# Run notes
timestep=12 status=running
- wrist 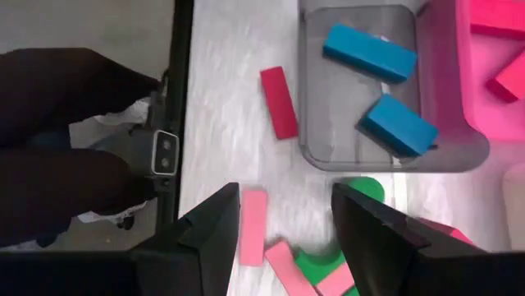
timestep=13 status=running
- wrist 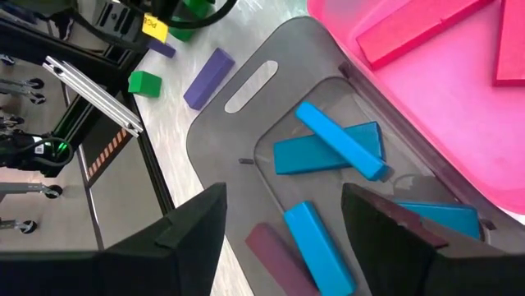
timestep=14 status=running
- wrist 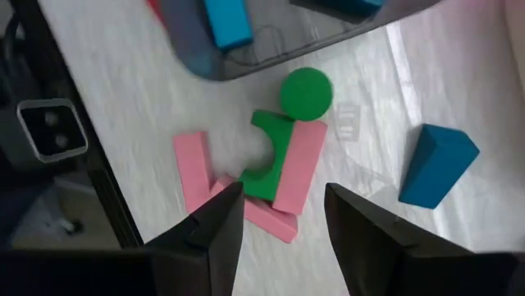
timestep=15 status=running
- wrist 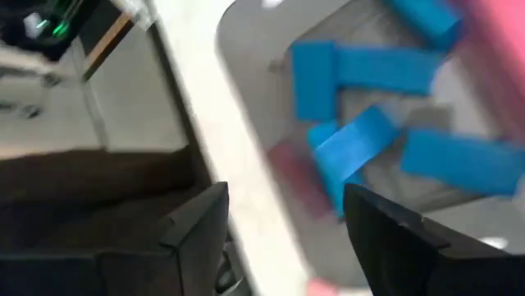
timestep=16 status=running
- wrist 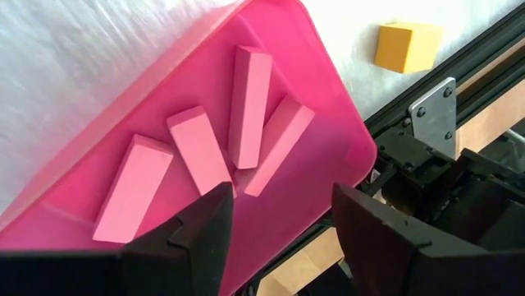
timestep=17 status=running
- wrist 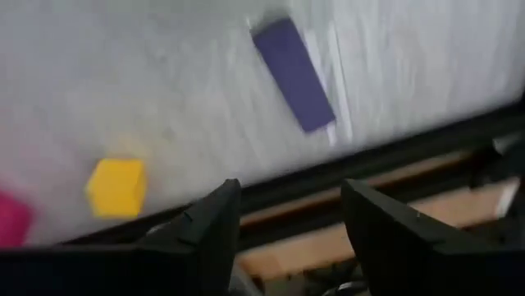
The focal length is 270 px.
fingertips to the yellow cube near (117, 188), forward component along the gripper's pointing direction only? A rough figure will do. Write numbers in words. Sixty-five millimetres
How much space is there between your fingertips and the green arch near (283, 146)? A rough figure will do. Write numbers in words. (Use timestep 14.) Eighty-seven millimetres
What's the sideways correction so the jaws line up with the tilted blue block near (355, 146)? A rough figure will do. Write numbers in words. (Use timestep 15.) Fifty-six millimetres right
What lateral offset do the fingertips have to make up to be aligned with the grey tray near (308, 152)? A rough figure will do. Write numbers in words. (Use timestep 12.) Thirty-six millimetres right
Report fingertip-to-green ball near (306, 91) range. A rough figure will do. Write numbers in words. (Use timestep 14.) Sixty-two millimetres
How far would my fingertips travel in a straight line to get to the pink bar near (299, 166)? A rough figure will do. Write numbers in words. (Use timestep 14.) Ninety-five millimetres
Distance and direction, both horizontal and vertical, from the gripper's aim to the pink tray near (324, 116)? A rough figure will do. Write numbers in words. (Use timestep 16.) Thirty-two millimetres right; twelve millimetres up
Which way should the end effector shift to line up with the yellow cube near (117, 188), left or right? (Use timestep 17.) Left
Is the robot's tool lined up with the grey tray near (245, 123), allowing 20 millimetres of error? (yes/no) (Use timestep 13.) No
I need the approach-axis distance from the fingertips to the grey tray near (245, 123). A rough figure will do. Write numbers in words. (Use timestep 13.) One hundred sixty-one millimetres
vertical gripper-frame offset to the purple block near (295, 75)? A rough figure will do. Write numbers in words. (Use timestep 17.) Thirty-nine millimetres up
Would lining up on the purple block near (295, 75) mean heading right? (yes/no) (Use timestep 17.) Yes
